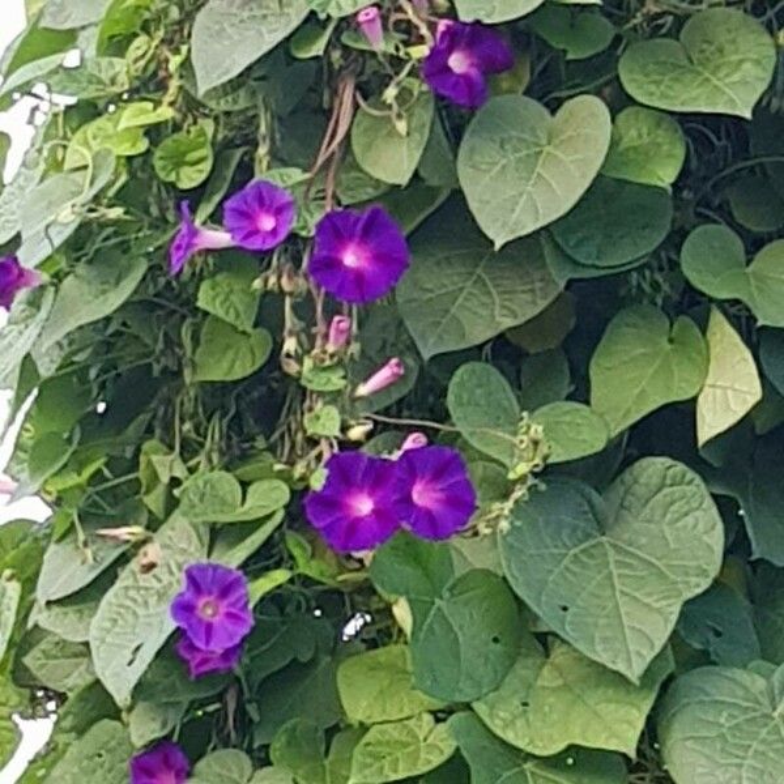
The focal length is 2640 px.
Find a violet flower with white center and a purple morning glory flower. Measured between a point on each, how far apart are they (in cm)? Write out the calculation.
Violet flower with white center: pixel (358, 254), depth ≈ 160.5 cm
Purple morning glory flower: pixel (354, 502), depth ≈ 155.4 cm
Difference in the image plane ≈ 14.9 cm
Depth difference = 160.5 - 155.4 = 5.1 cm
Straight-line distance = sqrt(difference in the image plane^2 + depth difference^2) = sqrt(14.9^2 + 5.1^2) = 15.7 cm
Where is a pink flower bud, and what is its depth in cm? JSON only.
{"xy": [382, 378], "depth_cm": 165.4}
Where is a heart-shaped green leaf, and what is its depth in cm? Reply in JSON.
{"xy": [616, 559], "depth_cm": 159.6}
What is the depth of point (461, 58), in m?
1.656
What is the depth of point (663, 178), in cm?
165.0
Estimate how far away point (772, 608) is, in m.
1.693
